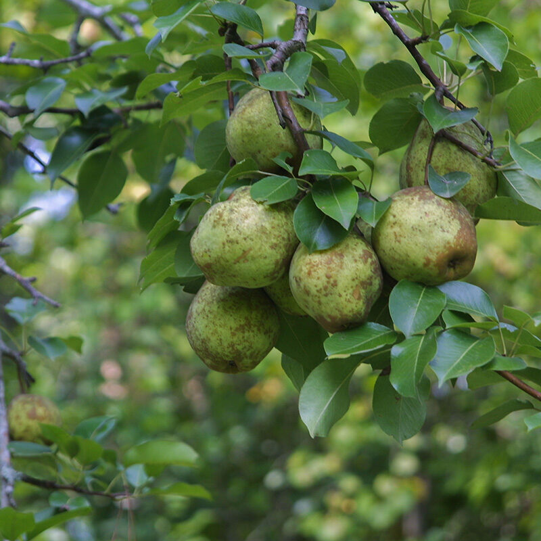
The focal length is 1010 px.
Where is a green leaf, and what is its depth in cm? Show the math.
Location: (326, 395)
Opposite edges: (310, 434), (342, 359)
Size in the image = √((342 − 310)² + (434 − 359)²) = 82 px
Physical size ≈ 5.5 cm
Distance from the camera = focal length × physical size / size in the image = 1010 × 5.5 / 82 = 67.7 cm
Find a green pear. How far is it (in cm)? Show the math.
Location: (244, 241)
Opposite edges: (193, 256), (293, 228)
Size in the image = √((293 − 193)² + (256 − 228)²) = 104 px
Physical size ≈ 7.0 cm
Distance from the camera = focal length × physical size / size in the image = 1010 × 7.0 / 104 = 68.0 cm
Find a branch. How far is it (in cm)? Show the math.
Location: (422, 61)
Opposite edges: (372, 2), (491, 145)
Size in the image = √((491 − 372)² + (145 − 2)²) = 186 px
Physical size ≈ 13.8 cm
Distance from the camera = focal length × physical size / size in the image = 1010 × 13.8 / 186 = 74.9 cm
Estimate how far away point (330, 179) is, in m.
0.678
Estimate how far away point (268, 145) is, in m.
0.709
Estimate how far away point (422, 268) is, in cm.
66.5
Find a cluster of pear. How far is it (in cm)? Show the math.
Location: (326, 276)
Opposite edges: (191, 303), (494, 186)
Size in the image = √((494 − 191)² + (303 − 186)²) = 325 px
Physical size ≈ 21.8 cm
Distance from the camera = focal length × physical size / size in the image = 1010 × 21.8 / 325 = 67.7 cm
